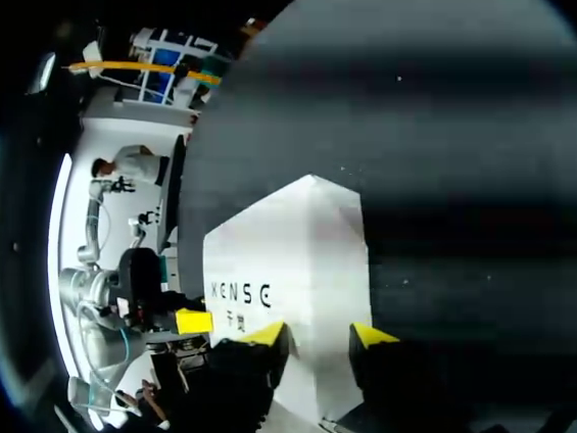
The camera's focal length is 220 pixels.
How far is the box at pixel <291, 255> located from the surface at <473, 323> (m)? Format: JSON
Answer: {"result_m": 0.101}
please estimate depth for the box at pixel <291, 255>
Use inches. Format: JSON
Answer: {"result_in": 4.0}
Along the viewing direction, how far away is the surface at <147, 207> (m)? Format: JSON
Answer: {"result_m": 2.542}
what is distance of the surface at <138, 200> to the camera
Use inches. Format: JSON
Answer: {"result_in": 97.6}
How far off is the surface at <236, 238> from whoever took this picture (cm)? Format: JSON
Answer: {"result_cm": 15.8}
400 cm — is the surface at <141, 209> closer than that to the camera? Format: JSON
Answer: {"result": true}
